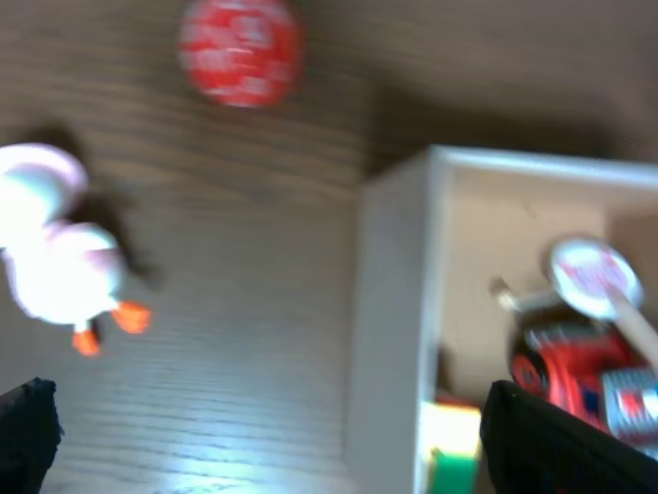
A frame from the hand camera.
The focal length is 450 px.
On a slide of this picture viewed from its printed side, which way from the duck is the red toy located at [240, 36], right or left?
right
If this photo were printed across a two-page spread, which page would the duck be on, left or right?
left
Treated as a south-up map, would the red toy lie to the south of the duck?
yes
Viewing this photo on a small screen that starts at the top and scrolls down, which of the duck or the red toy comes into view first?
the red toy
